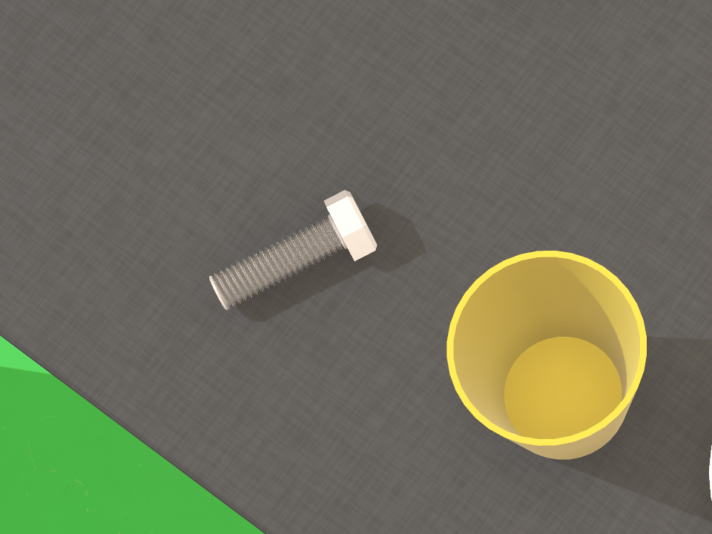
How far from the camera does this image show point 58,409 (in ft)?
6.705

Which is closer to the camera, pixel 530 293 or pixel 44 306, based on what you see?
pixel 530 293

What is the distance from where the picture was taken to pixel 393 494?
134.2 centimetres

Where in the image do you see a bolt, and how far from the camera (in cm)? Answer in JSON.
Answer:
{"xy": [299, 251], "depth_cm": 135.8}

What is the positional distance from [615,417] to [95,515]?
85.6 centimetres

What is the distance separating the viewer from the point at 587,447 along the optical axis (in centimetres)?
129.0

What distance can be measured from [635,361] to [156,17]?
33.9 centimetres

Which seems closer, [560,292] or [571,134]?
[560,292]

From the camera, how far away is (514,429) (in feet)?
4.369

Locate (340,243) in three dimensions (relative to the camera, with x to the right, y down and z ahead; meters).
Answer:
(-0.008, -0.012, 1.362)

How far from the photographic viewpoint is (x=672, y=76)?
1.377m

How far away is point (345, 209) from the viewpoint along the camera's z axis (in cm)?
135.1

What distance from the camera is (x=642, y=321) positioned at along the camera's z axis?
1.238 metres

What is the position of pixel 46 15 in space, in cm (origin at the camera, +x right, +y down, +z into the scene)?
(-16.4, -13.3, 143.7)

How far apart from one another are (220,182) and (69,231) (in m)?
0.083

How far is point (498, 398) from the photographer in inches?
52.34

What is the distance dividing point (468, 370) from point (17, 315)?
0.850ft
